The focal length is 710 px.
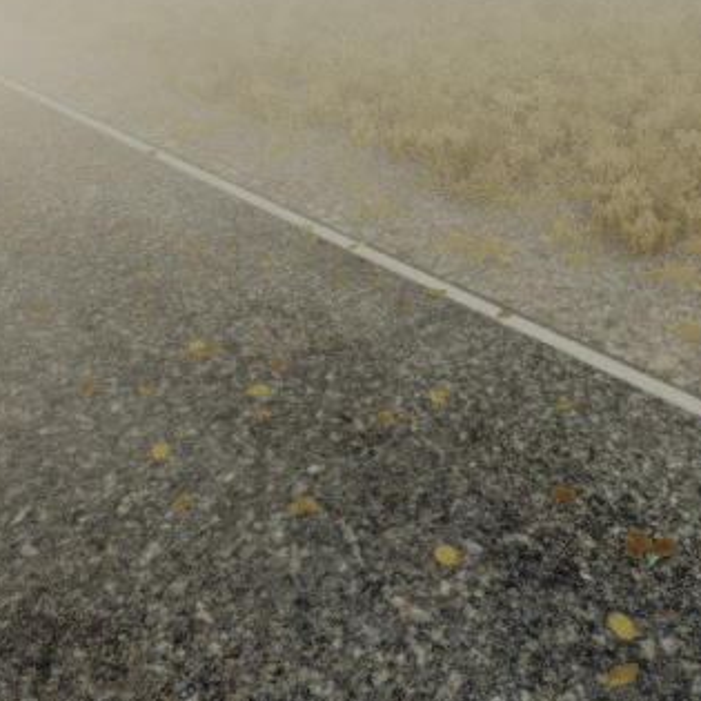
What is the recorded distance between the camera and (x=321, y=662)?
3873 millimetres

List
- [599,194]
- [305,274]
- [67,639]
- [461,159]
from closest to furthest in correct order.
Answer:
[67,639], [305,274], [599,194], [461,159]

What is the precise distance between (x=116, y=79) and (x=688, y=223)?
1024cm

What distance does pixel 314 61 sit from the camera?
12641mm

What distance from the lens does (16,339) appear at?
21.2 ft

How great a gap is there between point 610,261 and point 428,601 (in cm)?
401

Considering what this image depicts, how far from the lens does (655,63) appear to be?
33.4ft

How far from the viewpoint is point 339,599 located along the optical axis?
412 centimetres

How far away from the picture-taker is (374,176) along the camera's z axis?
28.5 ft

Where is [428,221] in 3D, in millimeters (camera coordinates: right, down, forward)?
(868, -1430, 7677)

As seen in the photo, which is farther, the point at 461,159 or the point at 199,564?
the point at 461,159

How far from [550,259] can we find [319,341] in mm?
2511

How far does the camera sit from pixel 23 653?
423 centimetres

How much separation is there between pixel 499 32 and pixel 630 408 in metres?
10.2

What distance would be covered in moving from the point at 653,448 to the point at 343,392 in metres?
2.22

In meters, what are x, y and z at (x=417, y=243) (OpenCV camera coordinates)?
(0.71, -1.13, 7.31)

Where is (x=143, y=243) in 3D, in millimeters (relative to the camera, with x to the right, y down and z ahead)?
(-2004, -1120, 7562)

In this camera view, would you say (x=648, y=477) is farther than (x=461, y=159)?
No

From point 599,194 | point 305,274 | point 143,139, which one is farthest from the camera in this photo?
point 143,139

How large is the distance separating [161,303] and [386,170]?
3.50 m

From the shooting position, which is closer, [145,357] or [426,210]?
[145,357]

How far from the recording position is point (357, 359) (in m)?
5.70

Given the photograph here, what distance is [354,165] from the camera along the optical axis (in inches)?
354
